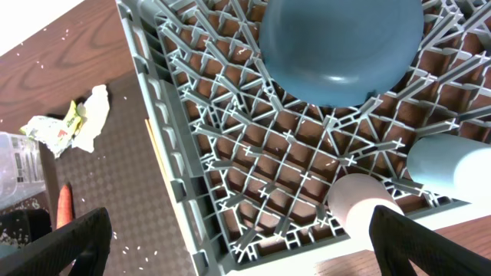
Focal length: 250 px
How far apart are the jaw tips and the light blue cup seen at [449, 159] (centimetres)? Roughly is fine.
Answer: 26
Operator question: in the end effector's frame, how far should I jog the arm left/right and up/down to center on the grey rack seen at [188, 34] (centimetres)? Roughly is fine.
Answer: 10 left, 5 up
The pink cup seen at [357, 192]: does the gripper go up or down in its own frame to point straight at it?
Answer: down
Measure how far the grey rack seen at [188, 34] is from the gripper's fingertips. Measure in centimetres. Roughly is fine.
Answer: 41
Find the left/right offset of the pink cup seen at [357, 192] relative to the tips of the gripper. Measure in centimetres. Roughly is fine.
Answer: 13 right
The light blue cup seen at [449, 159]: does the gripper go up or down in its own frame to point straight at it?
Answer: down
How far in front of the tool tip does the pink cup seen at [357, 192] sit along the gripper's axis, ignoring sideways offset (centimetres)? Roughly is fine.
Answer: 16
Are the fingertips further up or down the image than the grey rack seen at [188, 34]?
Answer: down
